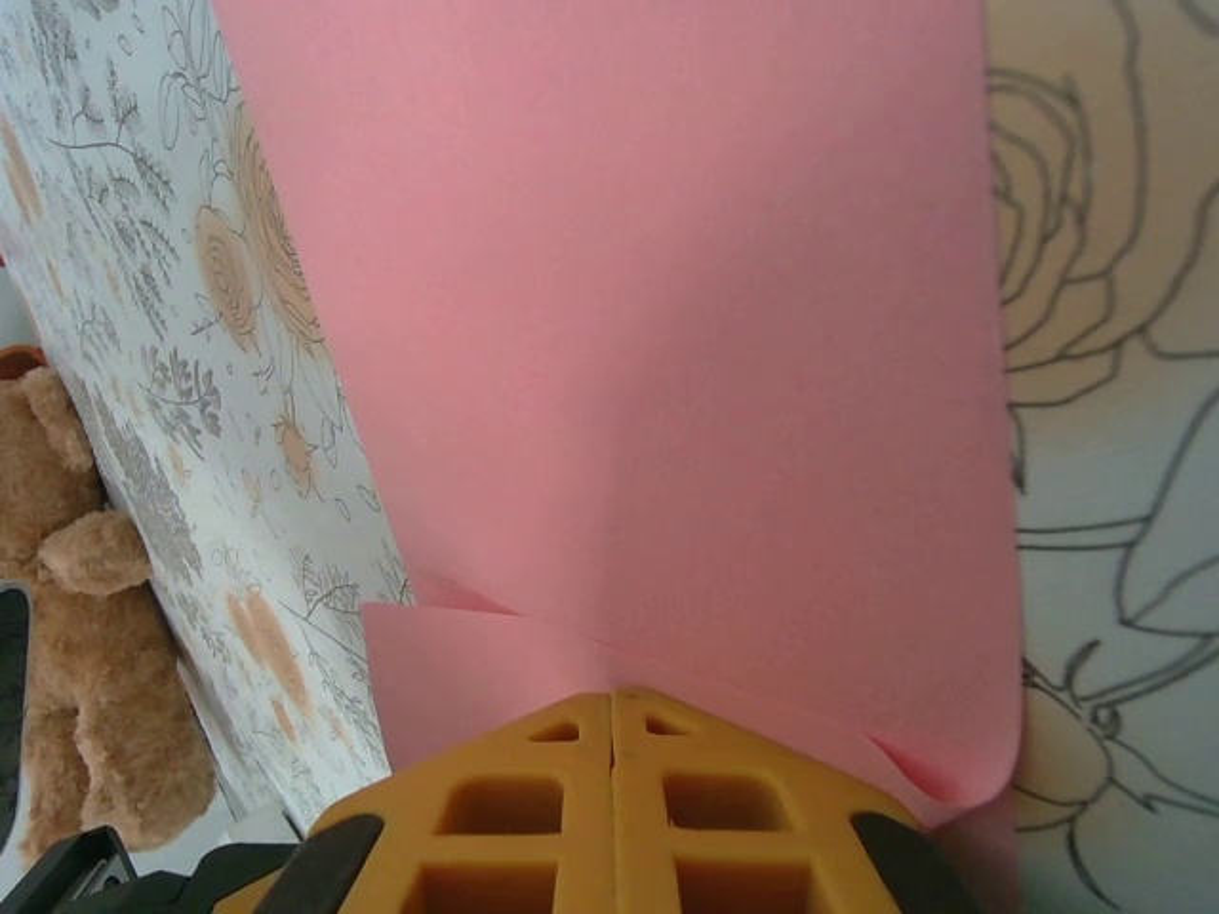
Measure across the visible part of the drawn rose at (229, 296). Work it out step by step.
Physical size ~ 2.8 cm
Endpoints: (209, 208), (241, 345)
Size in the image = sqrt((241 - 209)**2 + (345 - 208)**2) = 141 px
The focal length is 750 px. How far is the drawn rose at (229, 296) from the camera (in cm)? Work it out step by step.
Distance from the camera = focal length * physical size / size in the image = 750 * 2.8 / 141 = 14.9 cm
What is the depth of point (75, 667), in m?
0.456
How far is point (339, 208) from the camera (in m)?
0.101
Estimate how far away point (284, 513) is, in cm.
18.1
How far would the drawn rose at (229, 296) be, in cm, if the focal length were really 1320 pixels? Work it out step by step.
Distance from the camera = focal length * physical size / size in the image = 1320 * 2.8 / 141 = 26.2 cm
